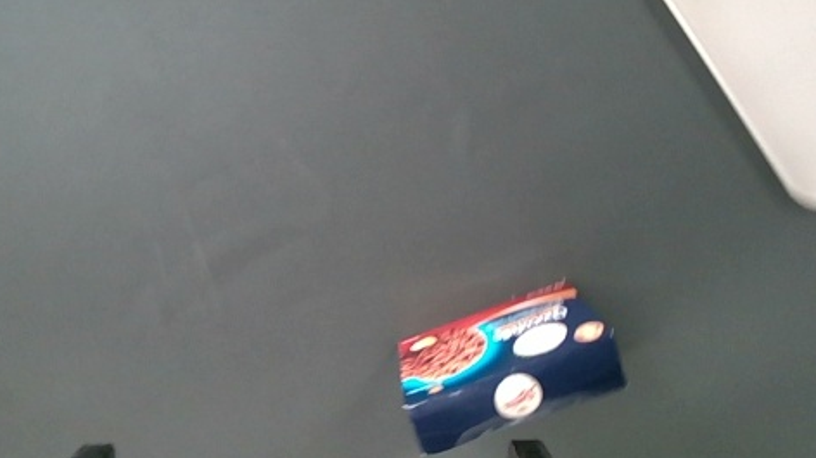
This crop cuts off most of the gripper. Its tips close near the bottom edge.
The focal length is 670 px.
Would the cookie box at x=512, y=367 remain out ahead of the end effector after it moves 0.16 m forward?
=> Yes.
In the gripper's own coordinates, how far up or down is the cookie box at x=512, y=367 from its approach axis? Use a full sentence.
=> The up/down move of the end effector in its own frame that lines it up with the cookie box at x=512, y=367 is 9.6 cm down.
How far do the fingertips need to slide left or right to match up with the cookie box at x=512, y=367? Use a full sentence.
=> The side-to-side move that centers the gripper on the cookie box at x=512, y=367 is 12.3 cm right.
